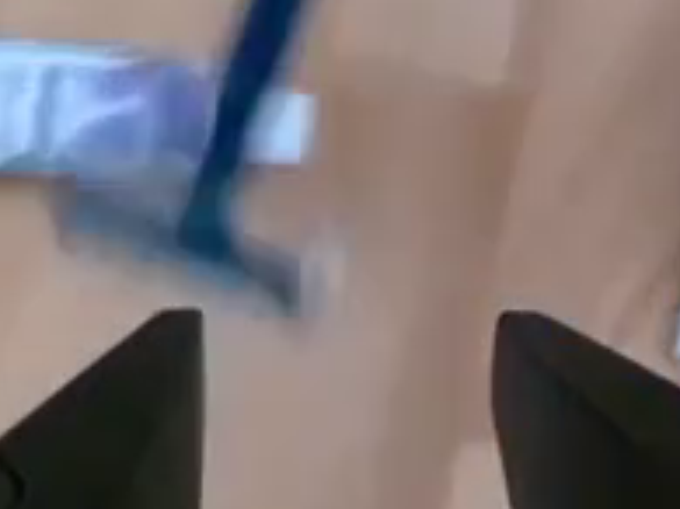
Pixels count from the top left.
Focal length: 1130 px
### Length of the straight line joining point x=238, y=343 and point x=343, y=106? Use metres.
0.059 metres

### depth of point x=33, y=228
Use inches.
9.3 inches

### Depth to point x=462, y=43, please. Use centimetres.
26.2 centimetres

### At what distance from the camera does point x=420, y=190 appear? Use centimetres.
25.1 centimetres

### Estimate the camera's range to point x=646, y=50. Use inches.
10.6 inches

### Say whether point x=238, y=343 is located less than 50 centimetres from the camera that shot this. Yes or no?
Yes

